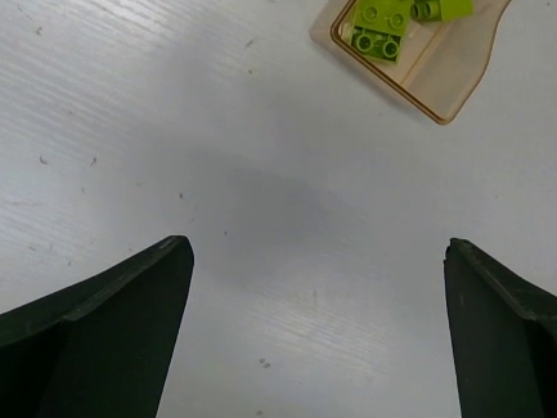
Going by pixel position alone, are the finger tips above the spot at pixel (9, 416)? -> Yes
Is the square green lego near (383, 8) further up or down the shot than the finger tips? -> Up
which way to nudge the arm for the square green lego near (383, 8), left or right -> Right
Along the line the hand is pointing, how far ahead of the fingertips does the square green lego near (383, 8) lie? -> Approximately 0.175 m
